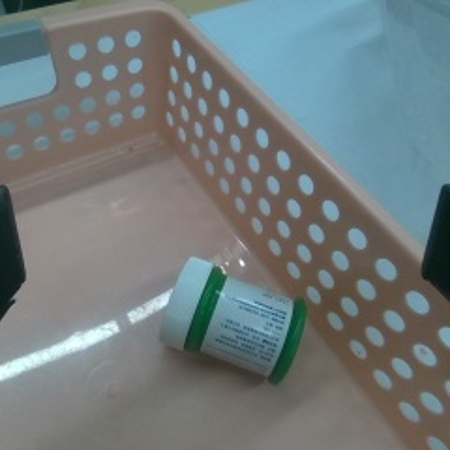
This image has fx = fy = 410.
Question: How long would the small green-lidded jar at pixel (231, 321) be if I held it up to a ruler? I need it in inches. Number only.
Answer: 2.1

